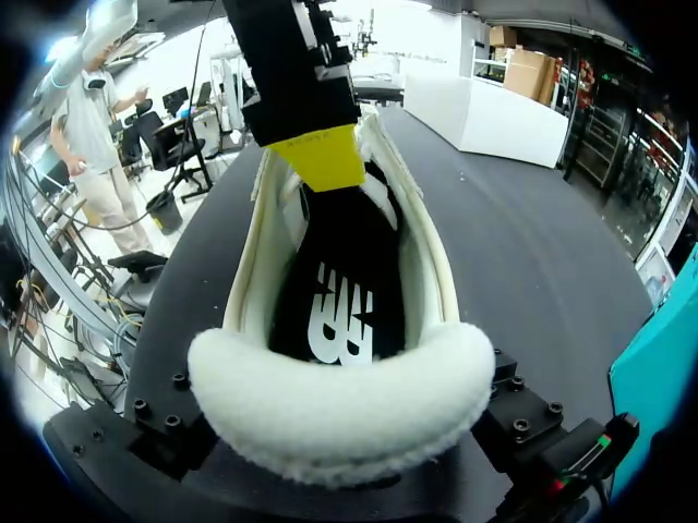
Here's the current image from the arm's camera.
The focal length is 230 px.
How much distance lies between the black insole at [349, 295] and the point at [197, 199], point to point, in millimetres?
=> I get 2101 millimetres.
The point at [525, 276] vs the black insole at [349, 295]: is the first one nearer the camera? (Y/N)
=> N
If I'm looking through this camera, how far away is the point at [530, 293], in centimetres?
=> It's 15.2 centimetres away.
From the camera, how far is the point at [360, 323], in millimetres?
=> It's about 103 millimetres away.
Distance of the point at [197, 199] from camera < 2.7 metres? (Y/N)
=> Y
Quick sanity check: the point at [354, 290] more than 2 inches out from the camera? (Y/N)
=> Y
